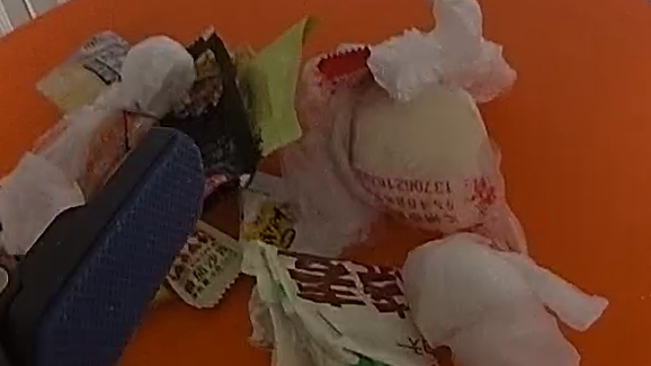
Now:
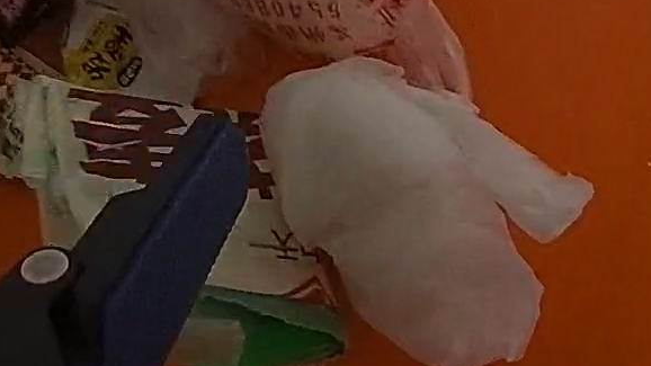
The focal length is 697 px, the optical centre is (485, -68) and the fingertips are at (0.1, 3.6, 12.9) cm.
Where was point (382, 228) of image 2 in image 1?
[482, 329]
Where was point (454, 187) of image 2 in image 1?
[525, 303]
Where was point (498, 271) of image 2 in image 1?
[553, 348]
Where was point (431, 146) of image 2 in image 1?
[510, 281]
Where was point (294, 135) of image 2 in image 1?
[427, 281]
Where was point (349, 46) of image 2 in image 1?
[455, 226]
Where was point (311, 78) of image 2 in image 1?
[435, 246]
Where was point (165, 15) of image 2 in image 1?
[326, 203]
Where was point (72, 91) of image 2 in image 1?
[278, 251]
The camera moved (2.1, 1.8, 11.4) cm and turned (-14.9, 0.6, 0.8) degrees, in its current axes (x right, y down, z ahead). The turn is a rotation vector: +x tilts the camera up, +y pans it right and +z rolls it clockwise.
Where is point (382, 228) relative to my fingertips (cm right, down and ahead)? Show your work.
Same point in image 1: (482, 329)
Lens distortion: too large to triangulate
Depth ≈ 13.3 cm
Right of the camera ≈ -2.1 cm
Down from the camera ≈ 6.1 cm
Offset = (right, down, depth) - fingertips = (-2.1, 6.1, 13.3) - (0.1, 3.6, 12.9) = (-2.2, 2.5, 0.4) cm
Between the fingers? no
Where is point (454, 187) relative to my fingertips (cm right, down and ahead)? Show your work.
Same point in image 1: (525, 303)
Lens distortion: too large to triangulate
Depth ≈ 13.6 cm
Right of the camera ≈ -0.6 cm
Down from the camera ≈ 5.2 cm
Offset = (right, down, depth) - fingertips = (-0.6, 5.2, 13.6) - (0.1, 3.6, 12.9) = (-0.7, 1.6, 0.7) cm
Between the fingers? maybe
